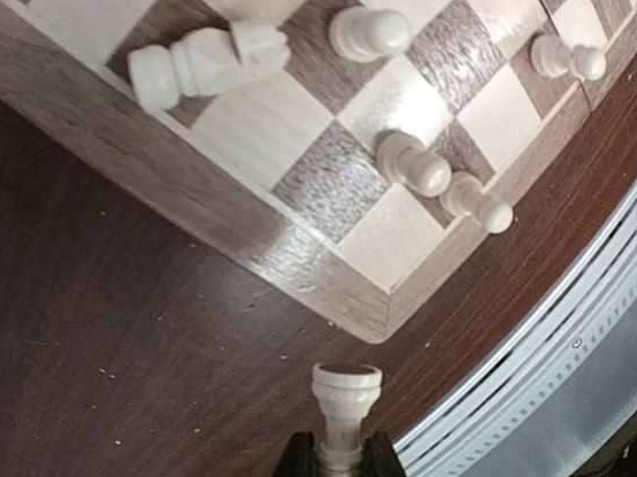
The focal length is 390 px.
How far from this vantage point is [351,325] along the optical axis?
5.87 inches

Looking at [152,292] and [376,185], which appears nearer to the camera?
[376,185]

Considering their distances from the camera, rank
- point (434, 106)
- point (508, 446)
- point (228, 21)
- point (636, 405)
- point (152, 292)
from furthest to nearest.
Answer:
point (636, 405), point (508, 446), point (152, 292), point (434, 106), point (228, 21)

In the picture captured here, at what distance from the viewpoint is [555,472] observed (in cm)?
45.7

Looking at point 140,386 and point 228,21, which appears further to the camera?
point 140,386

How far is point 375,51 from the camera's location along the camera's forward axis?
8.2 centimetres

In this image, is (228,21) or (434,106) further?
(434,106)

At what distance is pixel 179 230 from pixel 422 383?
17.1 centimetres

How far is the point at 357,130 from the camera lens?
0.376 ft

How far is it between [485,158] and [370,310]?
0.07 meters

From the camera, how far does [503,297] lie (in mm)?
209

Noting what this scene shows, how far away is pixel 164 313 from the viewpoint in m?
0.15

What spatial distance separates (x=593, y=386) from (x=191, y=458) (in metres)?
0.40

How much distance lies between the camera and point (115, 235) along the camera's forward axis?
0.13 meters

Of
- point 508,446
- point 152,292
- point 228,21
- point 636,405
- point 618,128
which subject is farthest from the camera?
point 636,405

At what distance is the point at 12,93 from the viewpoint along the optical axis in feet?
0.26

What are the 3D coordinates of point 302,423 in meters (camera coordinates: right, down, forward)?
(-0.010, 0.107, 0.208)

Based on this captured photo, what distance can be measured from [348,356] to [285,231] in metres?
0.10

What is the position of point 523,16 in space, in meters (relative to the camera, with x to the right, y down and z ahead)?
(0.072, -0.080, 0.109)

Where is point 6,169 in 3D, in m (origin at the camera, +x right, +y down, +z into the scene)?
(-0.113, -0.026, 0.108)

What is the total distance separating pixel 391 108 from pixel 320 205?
0.124 ft

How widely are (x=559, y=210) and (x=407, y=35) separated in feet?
0.54

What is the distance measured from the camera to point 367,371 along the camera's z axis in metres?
0.09
